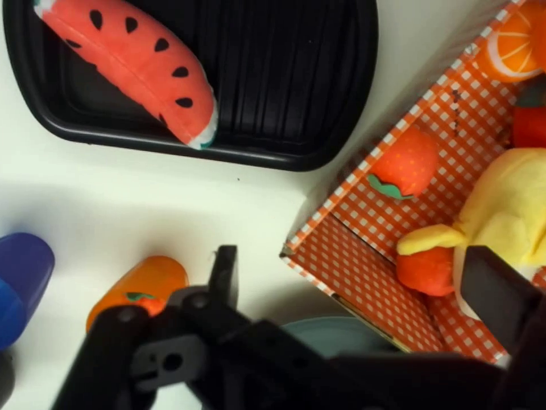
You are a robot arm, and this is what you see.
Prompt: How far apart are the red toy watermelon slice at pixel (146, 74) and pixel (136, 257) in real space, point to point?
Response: Looks like 17.4 centimeters.

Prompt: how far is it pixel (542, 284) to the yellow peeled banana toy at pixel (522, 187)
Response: Roughly 8.2 centimeters.

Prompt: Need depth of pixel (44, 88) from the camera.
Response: Depth: 30.3 centimeters.

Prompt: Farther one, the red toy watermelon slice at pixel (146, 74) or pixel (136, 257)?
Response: Farther: pixel (136, 257)

